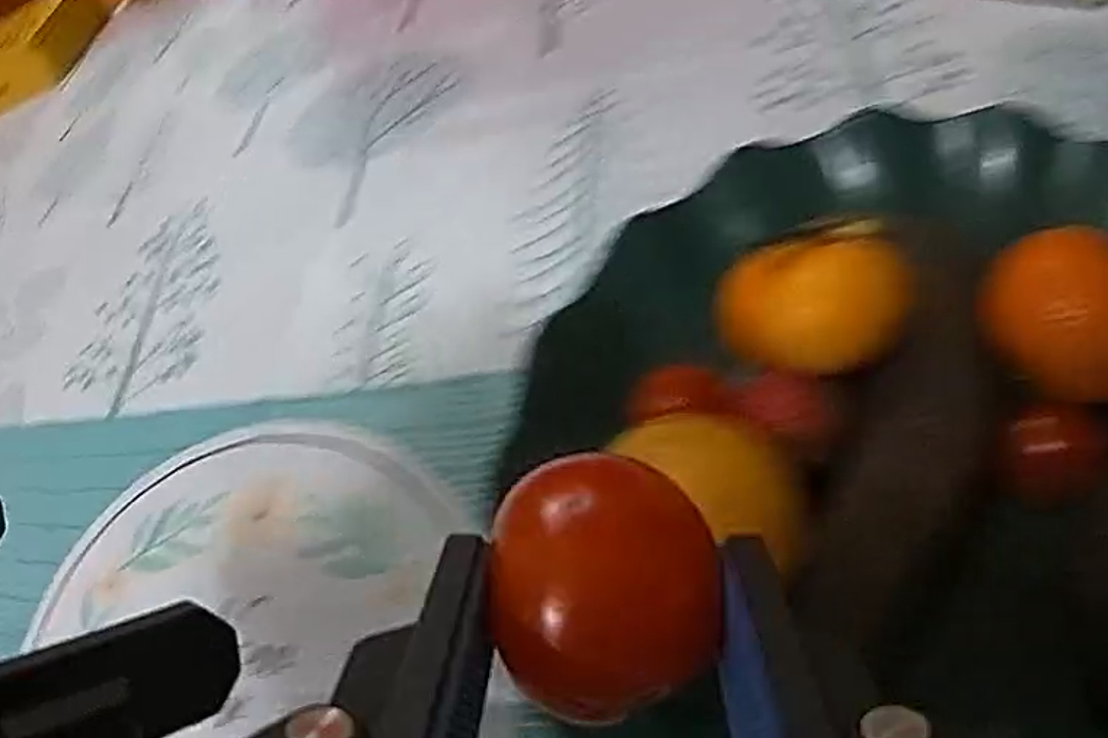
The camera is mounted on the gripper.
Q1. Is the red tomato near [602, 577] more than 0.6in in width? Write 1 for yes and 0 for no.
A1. 1

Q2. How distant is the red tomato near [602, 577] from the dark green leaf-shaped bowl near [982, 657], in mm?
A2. 132mm

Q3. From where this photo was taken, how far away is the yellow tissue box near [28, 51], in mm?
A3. 571mm

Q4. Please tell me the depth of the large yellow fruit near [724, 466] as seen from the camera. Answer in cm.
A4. 19.1cm

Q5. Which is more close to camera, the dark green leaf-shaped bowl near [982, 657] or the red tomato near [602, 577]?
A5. the red tomato

